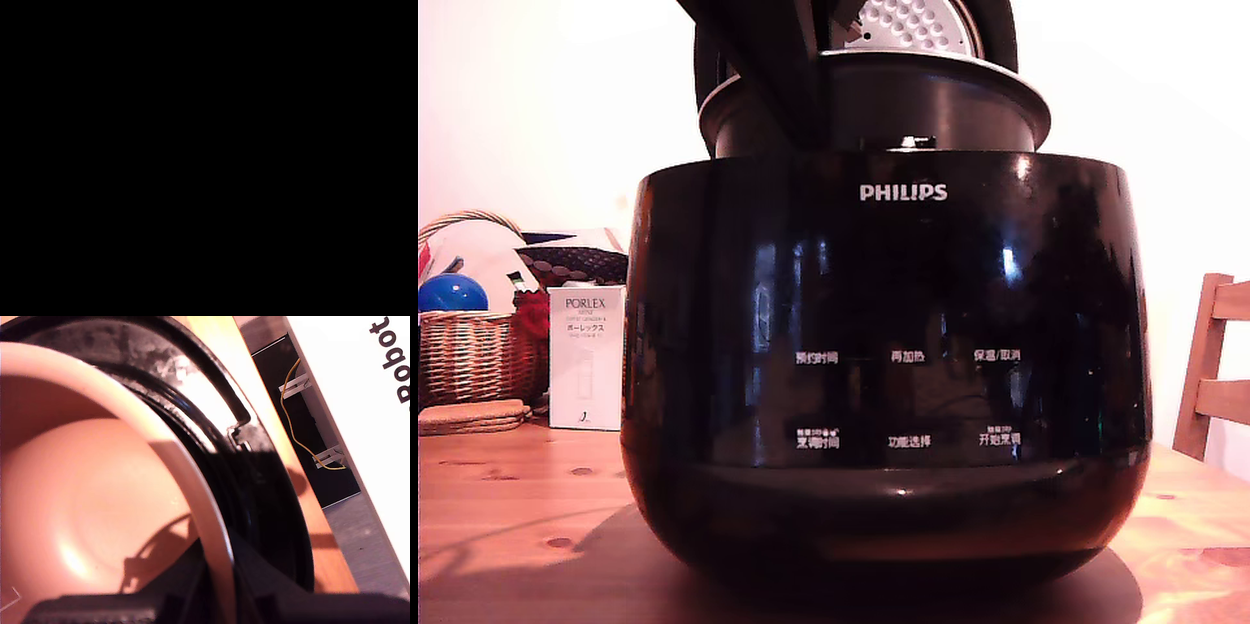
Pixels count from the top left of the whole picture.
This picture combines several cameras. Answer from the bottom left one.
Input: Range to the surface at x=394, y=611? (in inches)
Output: 2 in
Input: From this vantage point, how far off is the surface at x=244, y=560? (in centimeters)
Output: 10 cm
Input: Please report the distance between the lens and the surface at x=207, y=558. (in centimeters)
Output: 10 cm
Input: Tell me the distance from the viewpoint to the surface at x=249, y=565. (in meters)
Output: 0.09 m
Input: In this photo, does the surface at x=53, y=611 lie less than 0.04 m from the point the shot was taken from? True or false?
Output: False
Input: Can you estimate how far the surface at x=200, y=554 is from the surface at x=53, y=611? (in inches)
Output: 2 in
